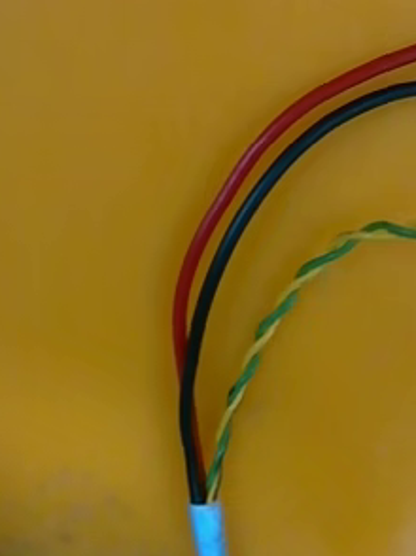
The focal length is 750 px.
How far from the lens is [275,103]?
0.094m

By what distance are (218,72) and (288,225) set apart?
2.1 centimetres

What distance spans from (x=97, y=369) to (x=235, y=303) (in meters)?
0.021

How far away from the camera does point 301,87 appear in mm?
93

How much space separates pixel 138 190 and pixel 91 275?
1.3cm

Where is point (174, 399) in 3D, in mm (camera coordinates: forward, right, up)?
(104, -5, -17)

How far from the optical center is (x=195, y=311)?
99 millimetres

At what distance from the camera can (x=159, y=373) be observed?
0.339 ft

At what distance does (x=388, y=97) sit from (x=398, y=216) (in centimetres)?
1.5

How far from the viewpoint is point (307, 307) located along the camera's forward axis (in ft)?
0.330

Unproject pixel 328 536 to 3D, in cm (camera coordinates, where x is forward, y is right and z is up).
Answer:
(10.9, 1.8, -3.9)

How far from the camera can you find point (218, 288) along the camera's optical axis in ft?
0.328

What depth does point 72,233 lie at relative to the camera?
99 millimetres

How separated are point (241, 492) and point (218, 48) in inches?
2.42

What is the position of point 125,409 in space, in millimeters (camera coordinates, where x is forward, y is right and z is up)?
(105, -12, -19)

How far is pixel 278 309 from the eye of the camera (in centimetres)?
9.9

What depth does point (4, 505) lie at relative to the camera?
0.109m
